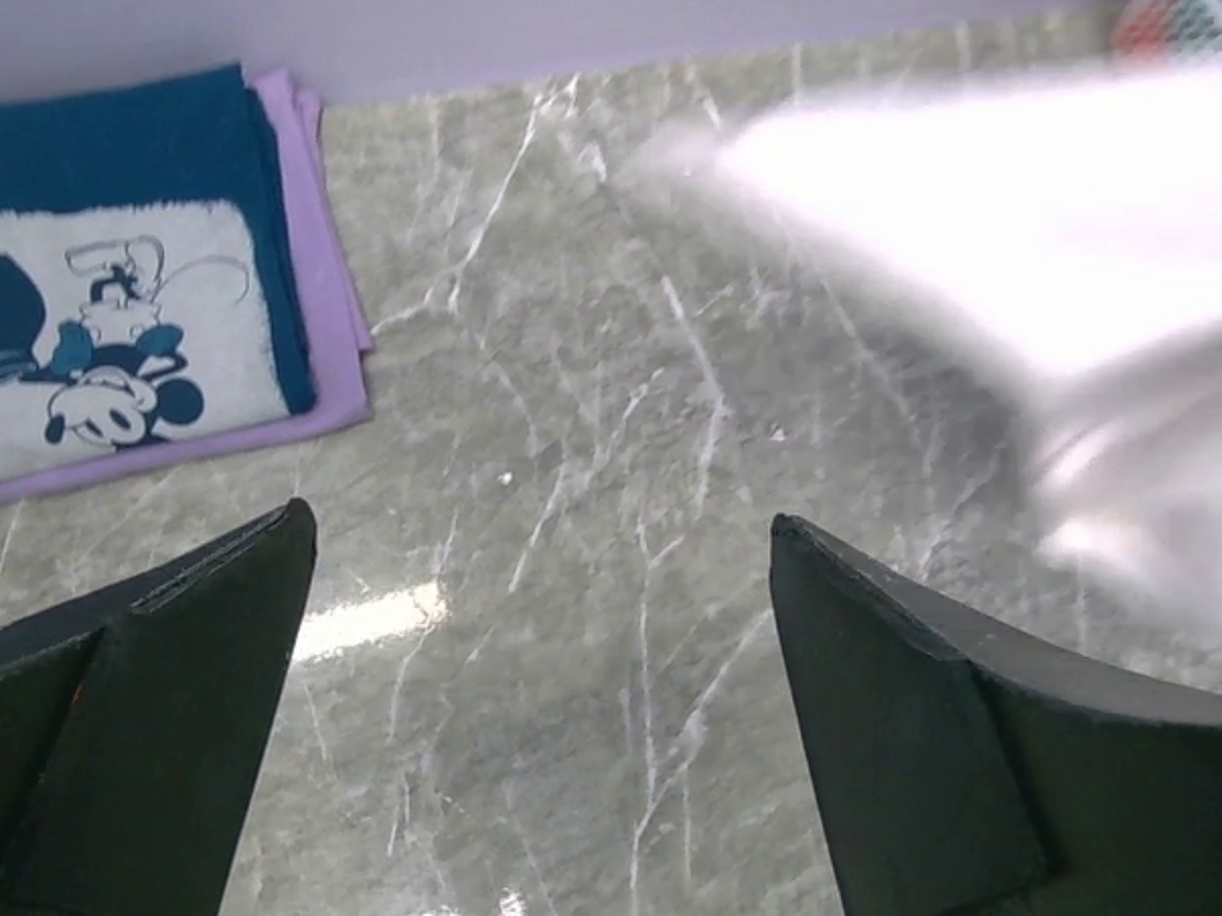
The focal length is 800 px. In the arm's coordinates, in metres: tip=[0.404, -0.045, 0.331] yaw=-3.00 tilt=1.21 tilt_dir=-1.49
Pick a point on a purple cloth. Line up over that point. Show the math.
Purple cloth: at (327, 296)
Spot straight below the gripper: (477, 640)
Gap right in the picture ≈ -0.100 m
Gap up in the picture ≈ 0.196 m
Picture right, in the arm's axes = (cos(yaw), sin(yaw)) = (cos(-3.00), sin(-3.00)) = (-0.990, -0.141)
Picture up, in the arm's axes = (-sin(yaw), cos(yaw)) = (0.141, -0.990)
Move = gap right * picture right + gap up * picture up = -0.100 * (-0.990, -0.141) + 0.196 * (0.141, -0.990) = (0.127, -0.180) m
Target = tip + move = (0.404, -0.045) + (0.127, -0.180) = (0.531, -0.225) m
Length of the move = sqrt(0.127^2 + (-0.180)^2) = 0.220 m
Lined up before the move (within 0.02 m)? 0.220 >= 0.02, so no
